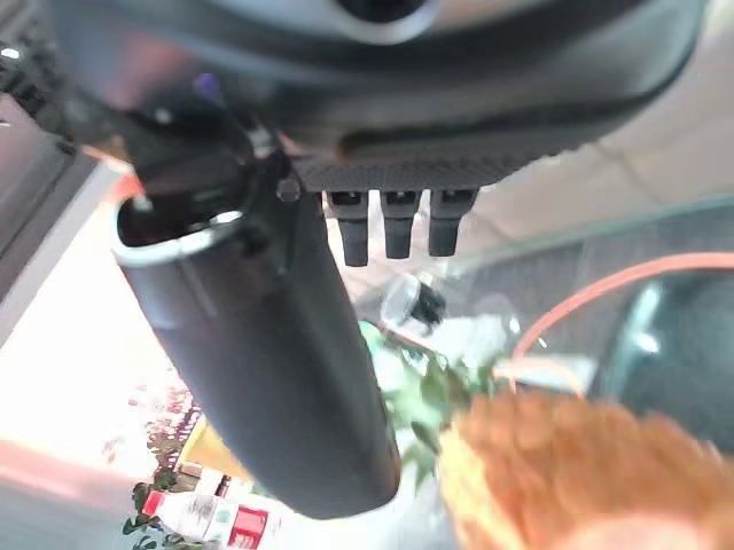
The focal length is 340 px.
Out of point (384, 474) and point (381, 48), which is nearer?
point (381, 48)

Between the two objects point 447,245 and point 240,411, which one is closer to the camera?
point 240,411

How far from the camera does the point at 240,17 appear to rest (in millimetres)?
40

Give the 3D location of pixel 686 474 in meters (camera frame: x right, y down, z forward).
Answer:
(0.104, 0.060, 0.109)

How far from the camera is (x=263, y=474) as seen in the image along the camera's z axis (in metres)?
0.077

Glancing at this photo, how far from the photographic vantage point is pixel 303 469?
77mm

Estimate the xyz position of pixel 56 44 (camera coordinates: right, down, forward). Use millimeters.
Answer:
(-38, -30, 43)

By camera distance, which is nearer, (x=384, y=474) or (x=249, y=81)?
(x=249, y=81)

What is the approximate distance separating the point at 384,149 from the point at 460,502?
0.169 metres

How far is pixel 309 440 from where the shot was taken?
73mm

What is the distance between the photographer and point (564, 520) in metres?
0.123

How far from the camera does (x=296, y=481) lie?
7.9 centimetres

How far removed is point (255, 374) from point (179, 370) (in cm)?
1.4

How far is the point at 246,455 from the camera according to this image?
0.240 feet

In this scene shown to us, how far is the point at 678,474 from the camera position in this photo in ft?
0.364

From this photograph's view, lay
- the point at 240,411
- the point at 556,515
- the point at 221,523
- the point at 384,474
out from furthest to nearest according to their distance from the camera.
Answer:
the point at 221,523 → the point at 556,515 → the point at 384,474 → the point at 240,411

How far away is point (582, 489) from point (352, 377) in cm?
10.9

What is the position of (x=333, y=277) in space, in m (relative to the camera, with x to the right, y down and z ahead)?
(-0.006, -0.002, 0.068)

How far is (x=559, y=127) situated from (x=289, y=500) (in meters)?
0.093

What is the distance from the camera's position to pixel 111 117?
0.164 feet

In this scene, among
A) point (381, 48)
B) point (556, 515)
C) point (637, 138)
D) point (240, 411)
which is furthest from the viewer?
point (637, 138)

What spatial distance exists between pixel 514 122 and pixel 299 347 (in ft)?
0.164

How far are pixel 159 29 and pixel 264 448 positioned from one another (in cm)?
7.0
